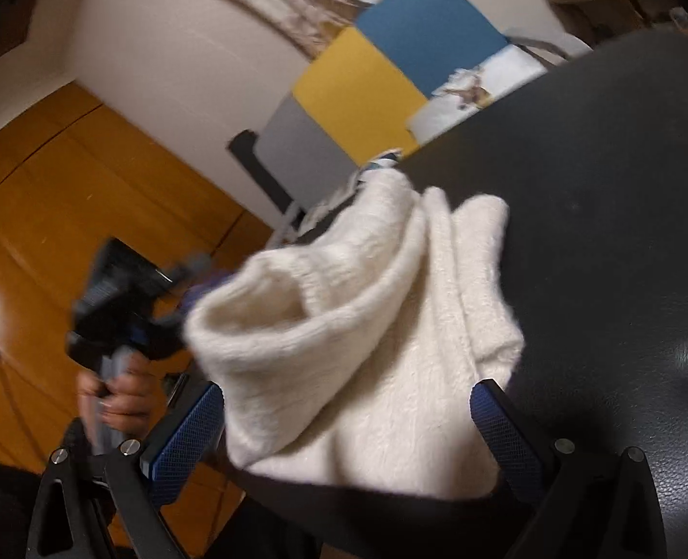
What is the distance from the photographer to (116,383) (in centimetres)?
20.1

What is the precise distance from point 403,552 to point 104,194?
1.748 m

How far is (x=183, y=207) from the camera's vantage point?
1482 millimetres

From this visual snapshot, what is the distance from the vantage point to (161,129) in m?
1.450

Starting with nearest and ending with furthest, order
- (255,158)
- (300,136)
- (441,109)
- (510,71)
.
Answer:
(510,71)
(441,109)
(300,136)
(255,158)

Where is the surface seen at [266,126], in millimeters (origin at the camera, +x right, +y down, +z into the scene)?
(-337, -679, 1165)

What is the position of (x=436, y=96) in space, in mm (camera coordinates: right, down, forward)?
(259, -524, 708)

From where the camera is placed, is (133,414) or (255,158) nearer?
(133,414)

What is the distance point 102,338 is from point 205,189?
1.668 m

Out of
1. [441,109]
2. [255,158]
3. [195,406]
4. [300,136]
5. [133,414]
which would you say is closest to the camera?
[195,406]

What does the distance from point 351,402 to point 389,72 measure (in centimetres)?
102.1

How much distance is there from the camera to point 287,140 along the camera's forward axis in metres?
1.156

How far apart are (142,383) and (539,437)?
0.984 feet

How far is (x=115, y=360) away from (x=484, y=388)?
0.289m

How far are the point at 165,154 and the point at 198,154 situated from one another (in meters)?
0.225

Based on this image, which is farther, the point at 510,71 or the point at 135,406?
the point at 510,71

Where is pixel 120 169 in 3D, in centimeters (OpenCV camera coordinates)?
(-124.0, -63.5, 123.7)

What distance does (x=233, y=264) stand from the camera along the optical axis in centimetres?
159.8

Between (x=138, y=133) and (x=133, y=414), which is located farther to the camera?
(x=138, y=133)

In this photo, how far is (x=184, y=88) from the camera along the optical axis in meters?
1.242

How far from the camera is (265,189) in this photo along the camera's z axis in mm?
1420

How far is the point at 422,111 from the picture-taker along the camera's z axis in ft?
2.467

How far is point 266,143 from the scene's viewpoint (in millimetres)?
1223
